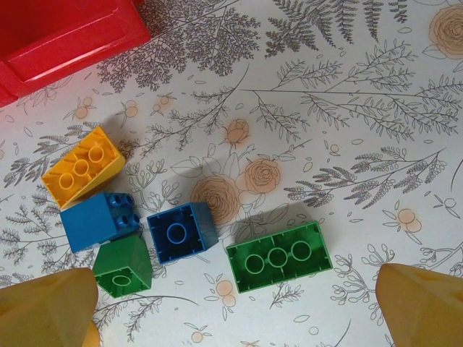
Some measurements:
If the picture were rotated 90 degrees to the left, would the three-stud green brick at (x=293, y=253) sit below or above the blue lego at (x=184, y=231)?
Options: above | below
above
Suppose the frame gets spun around a half turn. Would the three-stud green brick at (x=293, y=253) then be to the left or right of the blue lego at (x=184, y=231)?
Options: right | left
left
